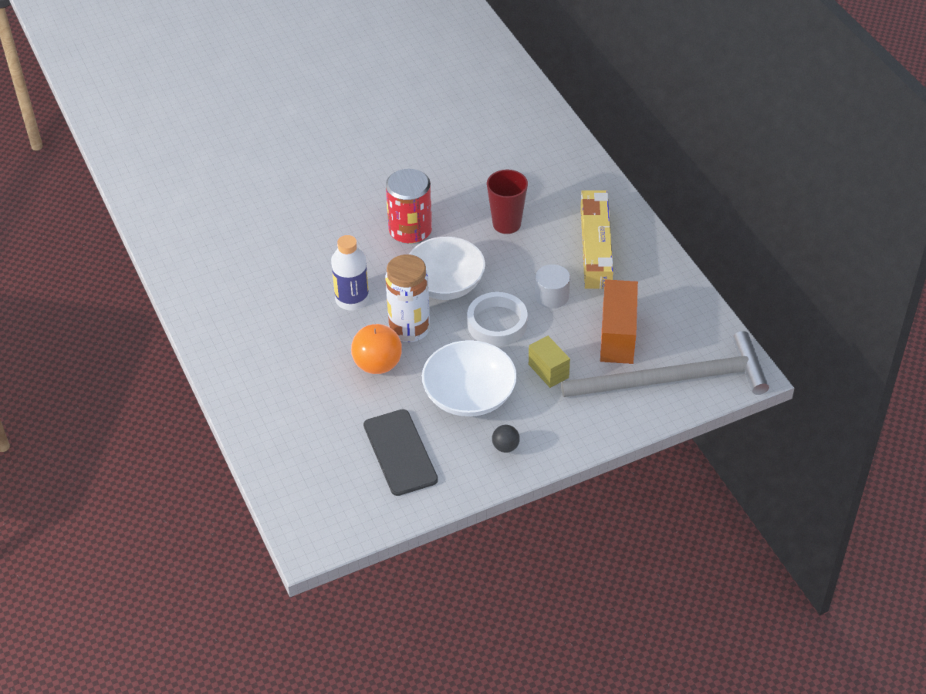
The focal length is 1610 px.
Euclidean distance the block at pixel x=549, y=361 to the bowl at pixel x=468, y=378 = 0.4 ft
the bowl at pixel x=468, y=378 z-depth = 8.2 ft
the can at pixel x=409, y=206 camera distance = 8.7 ft
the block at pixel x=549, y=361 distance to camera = 8.1 ft
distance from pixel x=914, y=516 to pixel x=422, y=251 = 4.1 ft
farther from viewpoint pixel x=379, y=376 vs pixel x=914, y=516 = pixel x=914, y=516
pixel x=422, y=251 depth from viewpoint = 8.7 ft
